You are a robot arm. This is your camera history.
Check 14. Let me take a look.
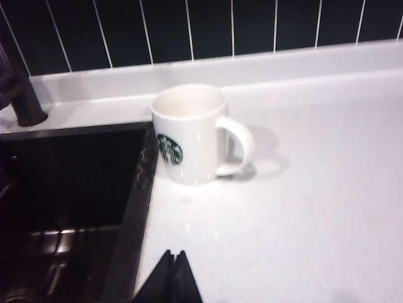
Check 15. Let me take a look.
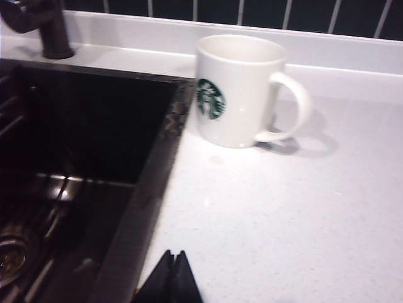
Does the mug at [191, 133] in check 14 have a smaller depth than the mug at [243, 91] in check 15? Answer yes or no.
No
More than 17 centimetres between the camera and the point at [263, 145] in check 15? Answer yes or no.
Yes
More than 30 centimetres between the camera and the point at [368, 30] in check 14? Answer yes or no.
Yes
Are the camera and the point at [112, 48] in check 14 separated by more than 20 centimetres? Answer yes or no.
Yes
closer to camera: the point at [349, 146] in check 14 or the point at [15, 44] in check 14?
The point at [349, 146] in check 14
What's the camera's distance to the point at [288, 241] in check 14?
26.2 centimetres
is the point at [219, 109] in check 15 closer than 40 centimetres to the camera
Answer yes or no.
Yes
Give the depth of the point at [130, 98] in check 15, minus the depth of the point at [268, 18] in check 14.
-8.1 centimetres
